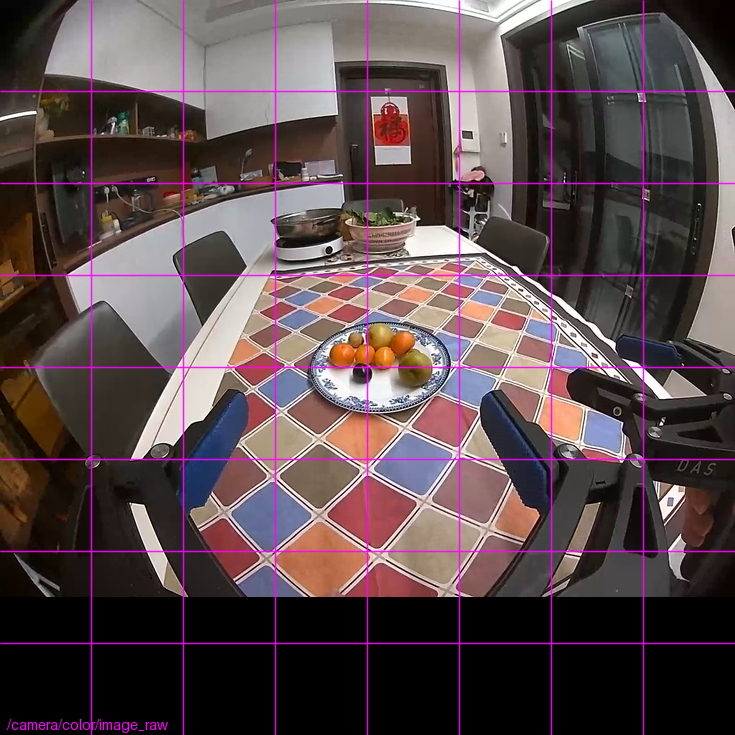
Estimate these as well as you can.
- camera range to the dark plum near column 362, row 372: 40.3cm
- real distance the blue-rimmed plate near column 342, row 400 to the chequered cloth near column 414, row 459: 12.8cm
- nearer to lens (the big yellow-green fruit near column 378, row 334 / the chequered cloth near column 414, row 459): the chequered cloth
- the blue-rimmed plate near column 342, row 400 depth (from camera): 37.0cm
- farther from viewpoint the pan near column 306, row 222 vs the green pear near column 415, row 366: the pan
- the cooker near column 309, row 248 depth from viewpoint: 90.0cm
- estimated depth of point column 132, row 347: 63.9cm
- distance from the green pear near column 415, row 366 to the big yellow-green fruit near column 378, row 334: 9.4cm
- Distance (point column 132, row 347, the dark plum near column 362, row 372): 73.8cm
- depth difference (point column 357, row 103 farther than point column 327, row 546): 180.4cm
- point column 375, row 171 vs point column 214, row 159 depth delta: 42.8cm
